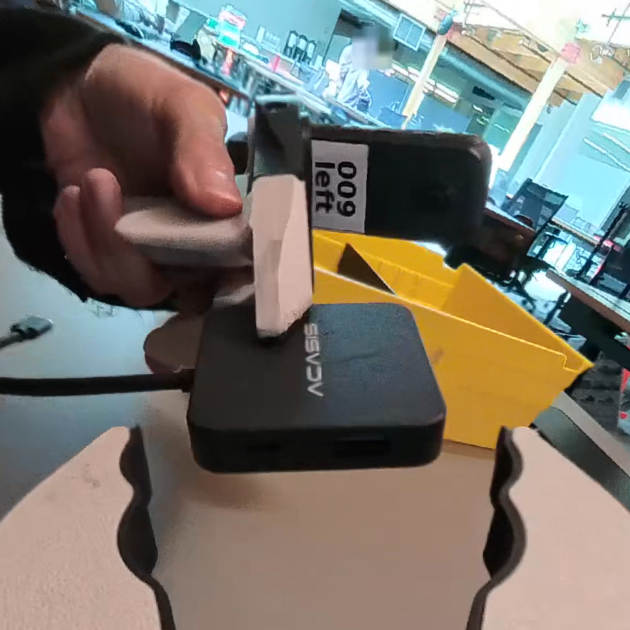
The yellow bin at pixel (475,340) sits 421 millimeters from the camera.
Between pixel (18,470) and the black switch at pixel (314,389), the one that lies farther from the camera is pixel (18,470).
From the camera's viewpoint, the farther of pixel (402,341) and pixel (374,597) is pixel (374,597).
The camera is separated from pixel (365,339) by 161 millimeters.
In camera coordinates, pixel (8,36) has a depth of 255 millimeters.
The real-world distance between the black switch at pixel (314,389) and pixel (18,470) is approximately 179 millimeters.
